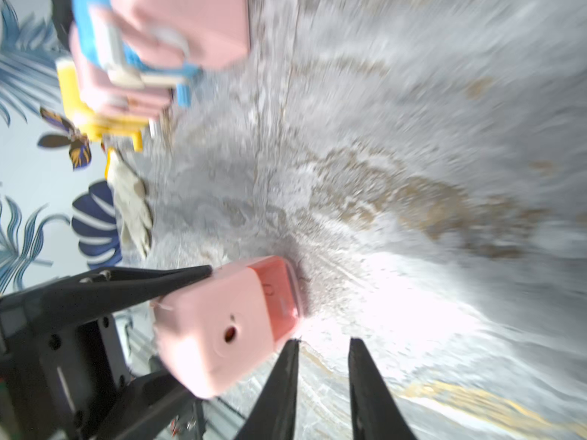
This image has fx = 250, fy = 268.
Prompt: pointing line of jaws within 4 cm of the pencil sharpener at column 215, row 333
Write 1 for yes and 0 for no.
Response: 0

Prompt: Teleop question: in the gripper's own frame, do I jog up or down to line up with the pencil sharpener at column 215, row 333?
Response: You'd move down.

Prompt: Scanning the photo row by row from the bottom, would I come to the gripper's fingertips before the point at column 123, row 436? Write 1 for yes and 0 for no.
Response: 0.

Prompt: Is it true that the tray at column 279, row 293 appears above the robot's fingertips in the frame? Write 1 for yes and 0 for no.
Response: 1.

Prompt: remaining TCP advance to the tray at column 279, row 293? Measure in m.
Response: About 0.072 m, forward only.

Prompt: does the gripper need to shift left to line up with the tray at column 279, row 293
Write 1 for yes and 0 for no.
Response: 1

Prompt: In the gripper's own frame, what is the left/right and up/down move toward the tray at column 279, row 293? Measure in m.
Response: It's 0.034 m to the left and 0.040 m down.

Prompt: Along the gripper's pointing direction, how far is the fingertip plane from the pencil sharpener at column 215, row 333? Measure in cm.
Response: Something like 3.3 cm.

